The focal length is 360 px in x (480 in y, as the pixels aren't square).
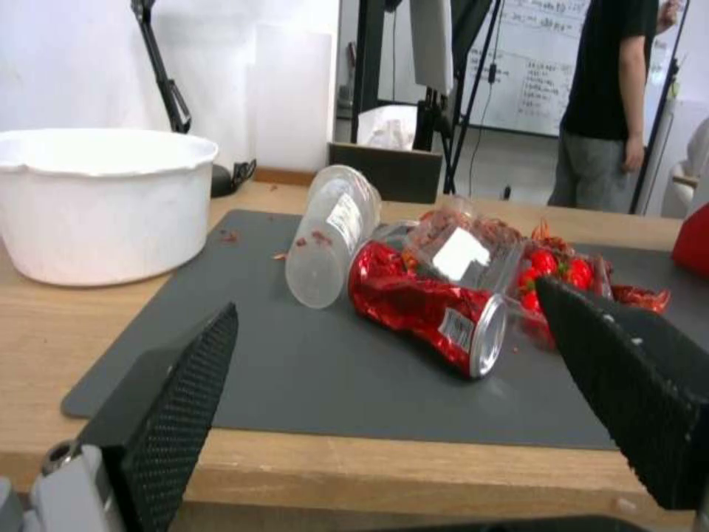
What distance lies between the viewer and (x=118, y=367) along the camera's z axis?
0.860 ft

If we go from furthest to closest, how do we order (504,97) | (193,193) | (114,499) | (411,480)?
(504,97)
(193,193)
(411,480)
(114,499)

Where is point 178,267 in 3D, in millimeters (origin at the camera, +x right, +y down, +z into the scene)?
(-195, -3, 402)

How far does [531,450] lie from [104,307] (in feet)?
1.183

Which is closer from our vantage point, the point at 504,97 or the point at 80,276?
the point at 80,276

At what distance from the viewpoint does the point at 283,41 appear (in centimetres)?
70.1

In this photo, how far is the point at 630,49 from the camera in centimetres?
141.2

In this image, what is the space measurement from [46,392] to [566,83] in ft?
10.020

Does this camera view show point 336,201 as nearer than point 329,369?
No

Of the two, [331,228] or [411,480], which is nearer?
[411,480]

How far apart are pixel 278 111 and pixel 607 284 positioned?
0.611 meters

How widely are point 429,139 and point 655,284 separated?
1.766 m

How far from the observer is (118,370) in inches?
10.26

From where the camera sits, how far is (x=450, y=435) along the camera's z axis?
9.37 inches

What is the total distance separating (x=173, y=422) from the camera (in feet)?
0.263

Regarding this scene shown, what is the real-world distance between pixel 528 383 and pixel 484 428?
72 mm

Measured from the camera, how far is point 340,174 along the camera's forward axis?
0.427 meters

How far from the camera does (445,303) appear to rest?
292 millimetres

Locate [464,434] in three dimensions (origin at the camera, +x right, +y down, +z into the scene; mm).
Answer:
(74, 81, 239)

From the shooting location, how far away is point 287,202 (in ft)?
2.163

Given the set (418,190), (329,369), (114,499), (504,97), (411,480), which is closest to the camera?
(114,499)

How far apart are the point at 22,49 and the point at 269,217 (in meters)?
0.626

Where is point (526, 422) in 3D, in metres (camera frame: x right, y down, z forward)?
(0.124, 0.081, 0.257)
